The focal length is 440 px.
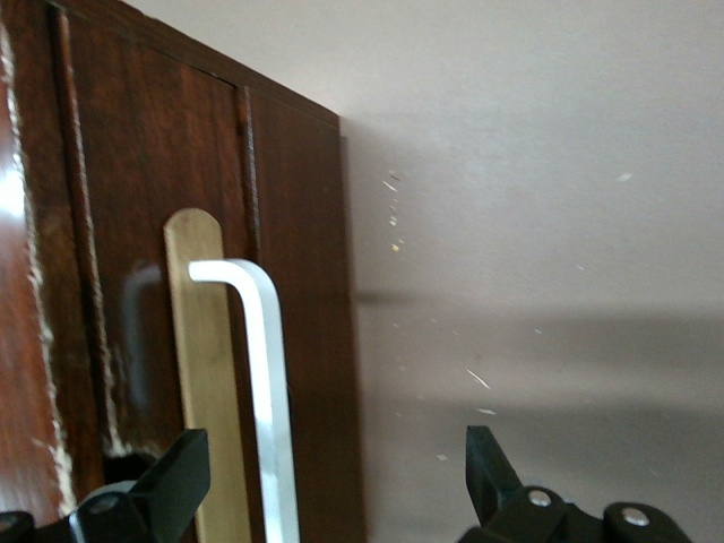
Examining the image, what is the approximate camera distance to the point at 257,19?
1.056ft

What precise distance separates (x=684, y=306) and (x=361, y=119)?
0.228 m

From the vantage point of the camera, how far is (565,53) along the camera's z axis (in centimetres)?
25.1

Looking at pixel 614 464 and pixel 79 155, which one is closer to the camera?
pixel 79 155

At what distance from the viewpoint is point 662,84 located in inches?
9.29

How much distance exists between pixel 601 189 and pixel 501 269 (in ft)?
0.239

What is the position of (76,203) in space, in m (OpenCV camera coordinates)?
(-0.085, -0.022, 0.128)

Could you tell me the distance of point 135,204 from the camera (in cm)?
14.4

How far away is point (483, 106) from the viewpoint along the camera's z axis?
0.889 ft

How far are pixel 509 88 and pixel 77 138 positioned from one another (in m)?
0.232

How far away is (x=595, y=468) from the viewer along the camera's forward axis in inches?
10.64

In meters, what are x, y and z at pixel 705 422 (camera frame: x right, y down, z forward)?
(0.192, 0.083, 0.246)

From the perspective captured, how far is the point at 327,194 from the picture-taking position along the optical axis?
0.284 m

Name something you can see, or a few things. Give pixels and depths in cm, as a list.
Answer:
- white handle (267,386): 16.1 cm
- bare counter (543,170): 26.3 cm
- pale wooden strip (204,362): 17.0 cm

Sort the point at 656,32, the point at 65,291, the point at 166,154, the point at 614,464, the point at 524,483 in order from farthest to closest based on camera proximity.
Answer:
1. the point at 524,483
2. the point at 614,464
3. the point at 656,32
4. the point at 166,154
5. the point at 65,291

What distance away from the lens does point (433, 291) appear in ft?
0.971

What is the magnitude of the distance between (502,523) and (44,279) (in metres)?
0.135

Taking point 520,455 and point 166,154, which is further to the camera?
point 520,455
